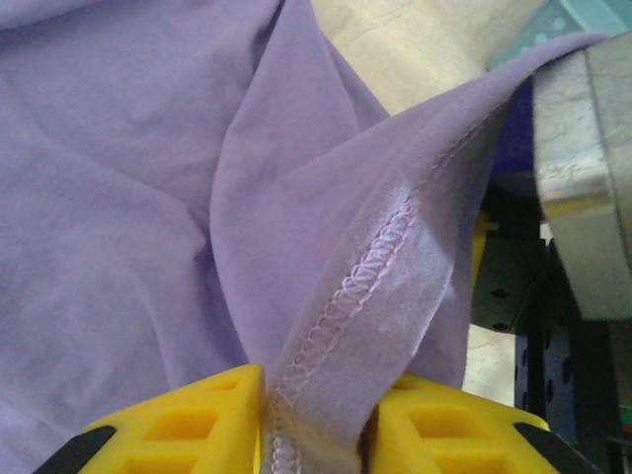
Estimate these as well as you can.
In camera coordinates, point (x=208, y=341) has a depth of 9.2 in.
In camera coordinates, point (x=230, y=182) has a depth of 9.7 in.
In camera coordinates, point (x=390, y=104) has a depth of 12.1 in.
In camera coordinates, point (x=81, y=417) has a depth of 8.2 in.
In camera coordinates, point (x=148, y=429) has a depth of 2.5 in.
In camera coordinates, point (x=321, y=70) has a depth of 11.5 in.
